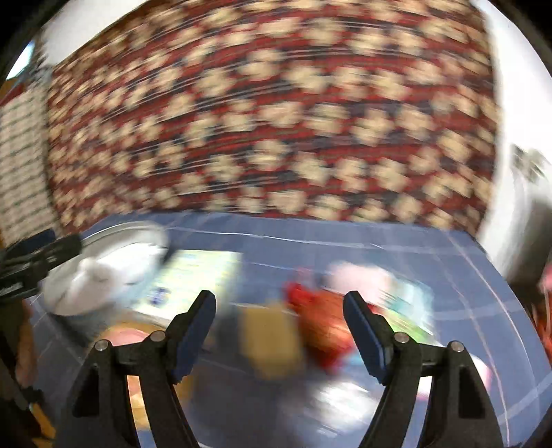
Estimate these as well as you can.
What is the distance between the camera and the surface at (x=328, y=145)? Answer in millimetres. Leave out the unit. 414
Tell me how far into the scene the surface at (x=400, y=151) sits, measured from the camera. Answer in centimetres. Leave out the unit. 38.4
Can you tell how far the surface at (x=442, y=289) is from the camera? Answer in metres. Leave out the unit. 0.261
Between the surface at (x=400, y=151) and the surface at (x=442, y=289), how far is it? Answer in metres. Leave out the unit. 0.301
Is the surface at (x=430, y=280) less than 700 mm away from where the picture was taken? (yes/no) yes
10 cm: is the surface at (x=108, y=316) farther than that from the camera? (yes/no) yes
